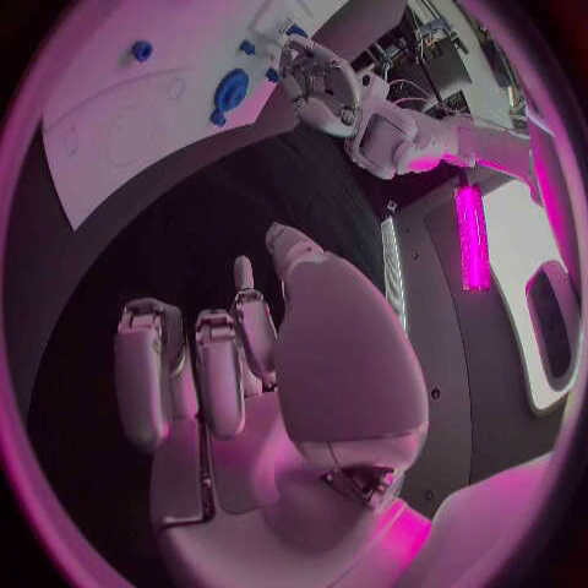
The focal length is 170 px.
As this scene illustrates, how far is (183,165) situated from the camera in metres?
0.24

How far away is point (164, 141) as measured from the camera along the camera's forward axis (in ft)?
0.48
